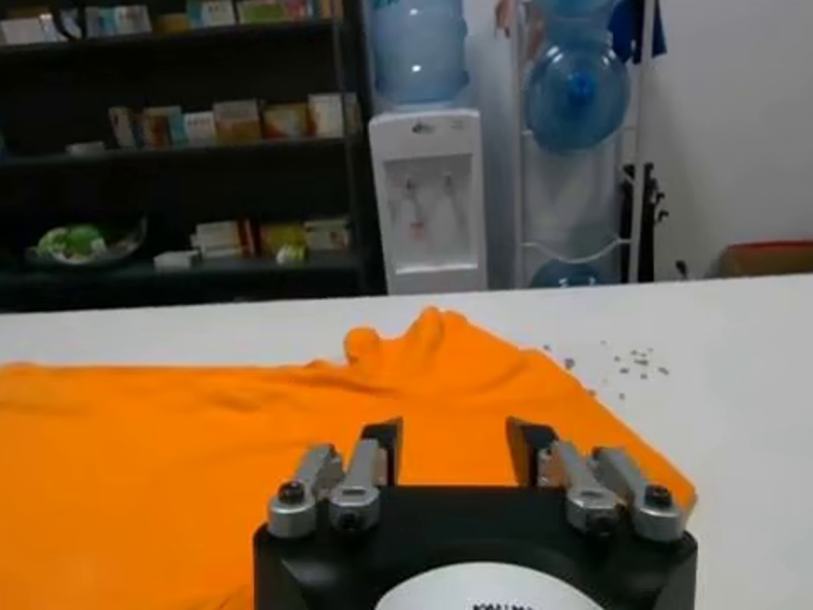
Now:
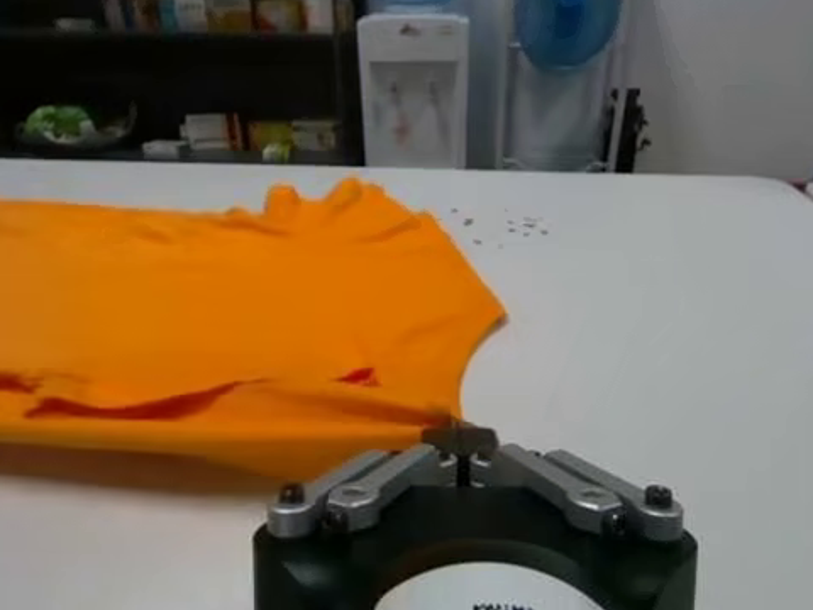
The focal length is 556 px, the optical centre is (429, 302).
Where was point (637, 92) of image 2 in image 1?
[651, 166]
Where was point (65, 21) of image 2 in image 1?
[78, 146]
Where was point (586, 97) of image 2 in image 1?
[597, 173]
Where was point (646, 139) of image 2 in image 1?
[663, 211]
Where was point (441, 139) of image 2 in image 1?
[459, 230]
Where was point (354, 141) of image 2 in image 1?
[370, 238]
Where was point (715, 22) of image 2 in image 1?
[718, 94]
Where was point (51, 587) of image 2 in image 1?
out of view
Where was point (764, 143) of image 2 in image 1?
[782, 204]
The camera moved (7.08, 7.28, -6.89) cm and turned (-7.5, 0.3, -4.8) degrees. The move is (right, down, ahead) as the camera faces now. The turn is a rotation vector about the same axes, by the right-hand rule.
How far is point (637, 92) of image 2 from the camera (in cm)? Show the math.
Match in image 1: (651, 166)
Lens distortion: small
Without the rotation = (651, 166) rotated by (7.5, -0.3, 4.8) degrees = (670, 106)
Parallax in x = 670 − 637 = 33 px
Pixels from centre = 670 − 429 = 241 px
Depth = (focal length × move right − pixels from centre × move ahead) ÷ parallax = (556 × 7.08 − 241 × (-6.89)) ÷ 33 = (3936.48 − (-1660.49)) ÷ 33 = 5596.97 ÷ 33 = 169.6 cm
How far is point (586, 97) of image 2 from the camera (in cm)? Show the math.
Match in image 1: (597, 173)
Lens distortion: small
Without the rotation = (597, 173) rotated by (7.5, -0.3, 4.8) degrees = (614, 109)
Parallax in x = 614 − 586 = 28 px
Pixels from centre = 614 − 429 = 185 px
Depth = (focal length × move right − pixels from centre × move ahead) ÷ parallax = (556 × 7.08 − 185 × (-6.89)) ÷ 28 = (3936.48 − (-1274.65)) ÷ 28 = 5211.13 ÷ 28 = 186.1 cm
